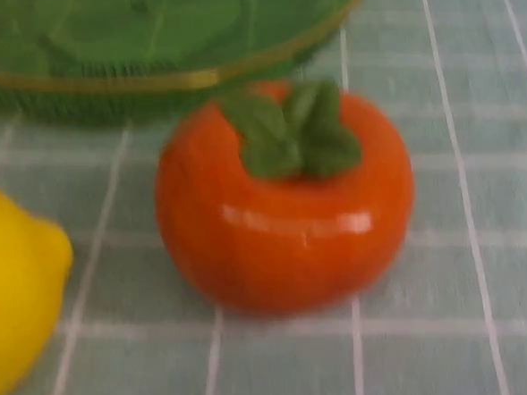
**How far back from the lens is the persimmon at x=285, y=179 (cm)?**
26 cm

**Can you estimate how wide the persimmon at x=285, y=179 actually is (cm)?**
9 cm

